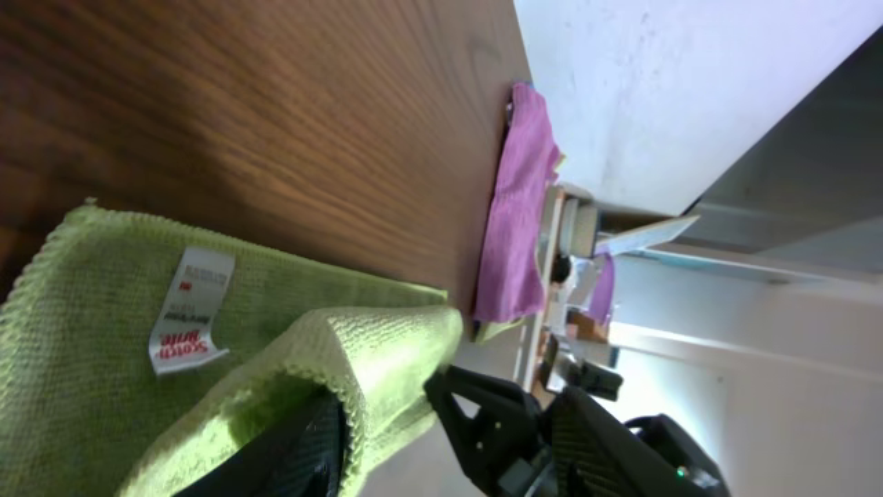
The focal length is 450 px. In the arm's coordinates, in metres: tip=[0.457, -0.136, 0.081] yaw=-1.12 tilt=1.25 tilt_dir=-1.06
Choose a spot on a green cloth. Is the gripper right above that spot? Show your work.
Green cloth: at (90, 407)
Spot straight below the gripper: (123, 329)
Offset right in the picture ≈ -0.013 m
Offset up in the picture ≈ -0.016 m
Picture right, in the arm's axes = (cos(yaw), sin(yaw)) = (cos(-1.12), sin(-1.12)) = (0.436, -0.900)
Picture up, in the arm's axes = (-sin(yaw), cos(yaw)) = (0.900, 0.436)
Move = offset right × picture right + offset up × picture up = -0.013 × (0.436, -0.900) + (-0.016) × (0.900, 0.436) = (-0.020, 0.005) m
Goal = tip + move = (0.457, -0.136) + (-0.020, 0.005) = (0.437, -0.131) m
Length of the move = √((-0.020)² + 0.005²) = 0.021 m
Lined up (within 0.02 m)? 0.021 ≥ 0.02, so no
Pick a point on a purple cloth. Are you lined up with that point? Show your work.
Purple cloth: at (501, 283)
Spot straight below the gripper: (123, 329)
Offset right in the picture ≈ 0.395 m
Offset up in the picture ≈ -0.171 m, ignoring height (the point only appears above the landing spot because of the viewpoint)
Picture right, in the arm's axes = (cos(yaw), sin(yaw)) = (cos(-1.12), sin(-1.12)) = (0.436, -0.900)
Picture up, in the arm's axes = (-sin(yaw), cos(yaw)) = (0.900, 0.436)
Move = offset right × picture right + offset up × picture up = 0.395 × (0.436, -0.900) + (-0.171) × (0.900, 0.436) = (0.018, -0.430) m
Goal = tip + move = (0.457, -0.136) + (0.018, -0.430) = (0.475, -0.566) m
Length of the move = √(0.018² + (-0.430)²) = 0.430 m
Lined up (within 0.02 m)? 0.430 ≥ 0.02, so no
